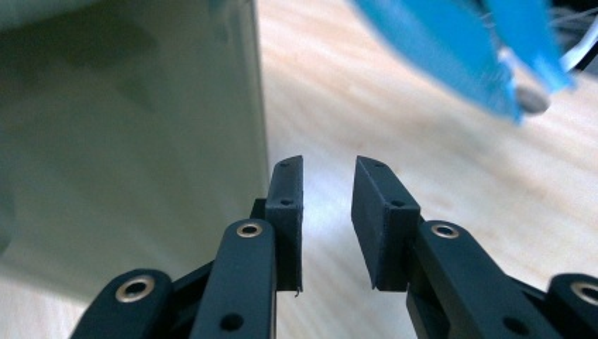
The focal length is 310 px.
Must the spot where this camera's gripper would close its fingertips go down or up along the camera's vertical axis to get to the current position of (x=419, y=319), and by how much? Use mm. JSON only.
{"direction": "down", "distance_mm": 27}

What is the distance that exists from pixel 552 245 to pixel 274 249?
0.770ft

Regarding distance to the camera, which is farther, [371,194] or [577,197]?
[577,197]

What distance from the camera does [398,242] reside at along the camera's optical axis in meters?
0.08

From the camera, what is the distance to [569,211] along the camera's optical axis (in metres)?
0.23

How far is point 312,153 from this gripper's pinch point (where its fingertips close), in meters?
0.17

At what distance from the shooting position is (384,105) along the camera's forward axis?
0.33 metres

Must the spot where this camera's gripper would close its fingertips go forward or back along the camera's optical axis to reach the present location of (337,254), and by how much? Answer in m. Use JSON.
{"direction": "forward", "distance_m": 0.107}

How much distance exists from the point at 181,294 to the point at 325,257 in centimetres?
16.6

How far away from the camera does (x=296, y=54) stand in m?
0.41

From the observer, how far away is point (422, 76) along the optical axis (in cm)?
35.4

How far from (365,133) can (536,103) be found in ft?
0.59

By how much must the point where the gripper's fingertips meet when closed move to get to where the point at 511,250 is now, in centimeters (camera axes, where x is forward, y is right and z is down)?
(9.8, 13.9, 5.0)

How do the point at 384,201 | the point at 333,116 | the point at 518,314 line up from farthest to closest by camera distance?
the point at 333,116 → the point at 384,201 → the point at 518,314

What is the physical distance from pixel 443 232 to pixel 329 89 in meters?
0.30

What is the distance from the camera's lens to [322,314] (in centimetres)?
19.3

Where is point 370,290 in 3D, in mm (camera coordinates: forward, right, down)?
(201, 47, 80)

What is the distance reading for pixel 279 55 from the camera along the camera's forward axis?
1.345 feet

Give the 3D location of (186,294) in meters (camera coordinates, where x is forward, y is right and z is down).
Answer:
(0.063, -0.023, 0.026)

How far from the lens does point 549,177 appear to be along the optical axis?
0.816ft

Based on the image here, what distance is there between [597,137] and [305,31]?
35.8cm

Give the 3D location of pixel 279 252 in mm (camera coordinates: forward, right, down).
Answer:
(77, -5, 21)

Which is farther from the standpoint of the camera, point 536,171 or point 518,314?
point 536,171

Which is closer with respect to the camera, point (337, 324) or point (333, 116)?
point (337, 324)

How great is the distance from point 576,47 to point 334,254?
1.76m

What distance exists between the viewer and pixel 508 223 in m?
0.22

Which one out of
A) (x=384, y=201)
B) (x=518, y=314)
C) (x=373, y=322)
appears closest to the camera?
(x=518, y=314)
